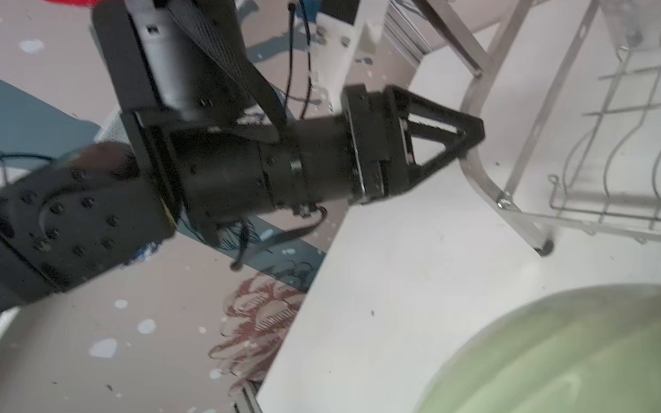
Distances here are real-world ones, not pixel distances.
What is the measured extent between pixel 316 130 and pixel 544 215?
23.0 centimetres

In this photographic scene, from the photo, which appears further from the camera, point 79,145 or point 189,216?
point 79,145

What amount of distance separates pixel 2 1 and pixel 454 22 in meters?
0.616

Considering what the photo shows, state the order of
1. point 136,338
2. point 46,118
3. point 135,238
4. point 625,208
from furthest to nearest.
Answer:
point 136,338
point 46,118
point 625,208
point 135,238

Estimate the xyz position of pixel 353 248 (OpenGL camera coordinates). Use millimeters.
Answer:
(44, -69, -618)

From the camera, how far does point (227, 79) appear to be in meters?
0.221

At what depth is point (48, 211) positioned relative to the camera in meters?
0.219

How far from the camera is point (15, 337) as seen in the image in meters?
0.598

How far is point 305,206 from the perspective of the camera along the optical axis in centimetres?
25.8

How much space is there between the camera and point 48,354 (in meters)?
0.612

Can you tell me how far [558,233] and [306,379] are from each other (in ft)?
1.356

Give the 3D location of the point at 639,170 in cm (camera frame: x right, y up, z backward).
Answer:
(26.1, 3.0, -26.3)

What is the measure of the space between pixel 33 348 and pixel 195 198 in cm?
53.8

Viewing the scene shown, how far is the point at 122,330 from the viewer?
2.109 ft

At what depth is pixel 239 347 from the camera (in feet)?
2.328

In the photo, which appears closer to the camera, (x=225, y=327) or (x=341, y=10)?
(x=341, y=10)

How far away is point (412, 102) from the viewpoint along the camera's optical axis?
0.781ft

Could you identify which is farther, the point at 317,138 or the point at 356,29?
the point at 356,29

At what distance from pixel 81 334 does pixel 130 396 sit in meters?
0.125

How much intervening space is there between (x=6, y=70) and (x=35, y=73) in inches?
1.06

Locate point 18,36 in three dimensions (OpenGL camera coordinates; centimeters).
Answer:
(-40.0, 20.7, -58.6)

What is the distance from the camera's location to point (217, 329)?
0.695 meters

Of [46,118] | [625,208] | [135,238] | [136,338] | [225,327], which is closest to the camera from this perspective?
[135,238]
